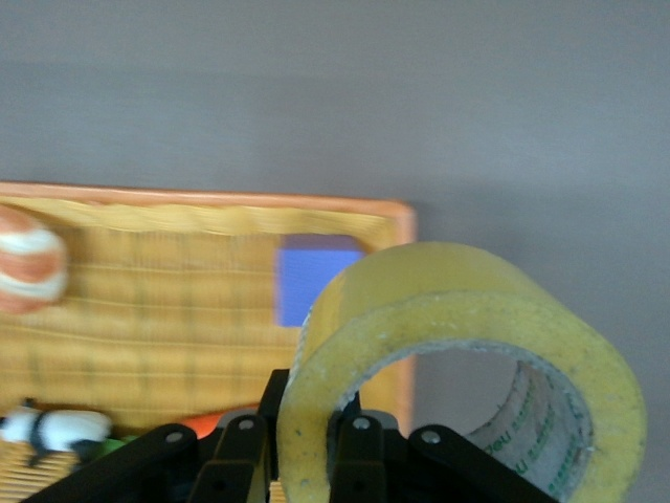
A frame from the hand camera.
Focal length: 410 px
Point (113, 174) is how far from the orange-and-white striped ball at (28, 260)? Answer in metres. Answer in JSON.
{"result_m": 0.093}
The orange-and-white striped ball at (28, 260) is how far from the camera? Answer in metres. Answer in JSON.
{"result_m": 0.301}
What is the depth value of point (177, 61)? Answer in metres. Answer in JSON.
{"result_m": 0.327}
